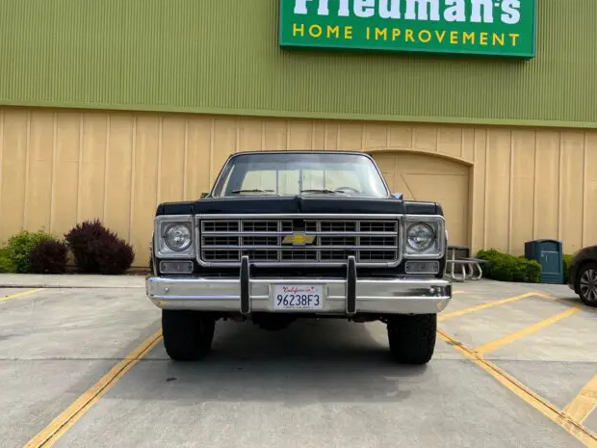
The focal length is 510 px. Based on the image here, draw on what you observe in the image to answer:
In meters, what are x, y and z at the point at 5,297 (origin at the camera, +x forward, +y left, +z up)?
(8.73, 5.06, -1.26)

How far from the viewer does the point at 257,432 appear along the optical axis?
3.28m

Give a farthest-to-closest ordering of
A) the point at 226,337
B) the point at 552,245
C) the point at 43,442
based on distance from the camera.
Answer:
the point at 552,245
the point at 226,337
the point at 43,442

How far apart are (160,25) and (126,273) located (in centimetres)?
644

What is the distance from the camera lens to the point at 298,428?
3341 millimetres

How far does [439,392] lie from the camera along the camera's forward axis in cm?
405

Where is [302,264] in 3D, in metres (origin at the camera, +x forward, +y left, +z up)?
(4.09, -0.04, -0.33)

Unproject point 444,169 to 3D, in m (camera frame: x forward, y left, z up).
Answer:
(13.84, -3.99, 1.50)

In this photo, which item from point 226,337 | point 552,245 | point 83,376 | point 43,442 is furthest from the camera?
point 552,245

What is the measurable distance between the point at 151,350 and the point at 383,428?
9.33 ft

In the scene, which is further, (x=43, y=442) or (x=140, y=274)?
(x=140, y=274)

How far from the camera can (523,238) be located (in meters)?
13.7

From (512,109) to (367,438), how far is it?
12.4 meters

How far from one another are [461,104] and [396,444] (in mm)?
11883

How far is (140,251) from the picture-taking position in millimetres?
13226

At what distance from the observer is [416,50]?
13105mm

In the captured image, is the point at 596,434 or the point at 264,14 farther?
the point at 264,14

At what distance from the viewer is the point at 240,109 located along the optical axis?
13.1 metres

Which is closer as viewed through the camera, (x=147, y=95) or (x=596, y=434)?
(x=596, y=434)

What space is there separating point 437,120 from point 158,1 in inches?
312

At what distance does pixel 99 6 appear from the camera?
516 inches

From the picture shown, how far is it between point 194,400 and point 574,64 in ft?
45.9

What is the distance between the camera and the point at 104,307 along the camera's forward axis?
7866mm
